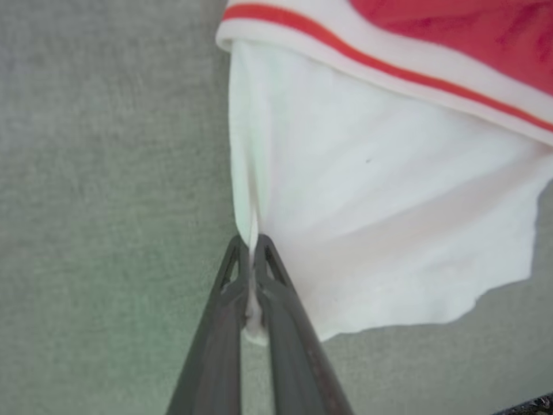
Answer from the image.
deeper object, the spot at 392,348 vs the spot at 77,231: the spot at 392,348
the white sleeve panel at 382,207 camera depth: 10.5 cm
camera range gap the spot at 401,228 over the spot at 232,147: 2.1 cm
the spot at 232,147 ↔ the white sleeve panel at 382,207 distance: 5.8 cm
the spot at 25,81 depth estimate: 7.7 cm
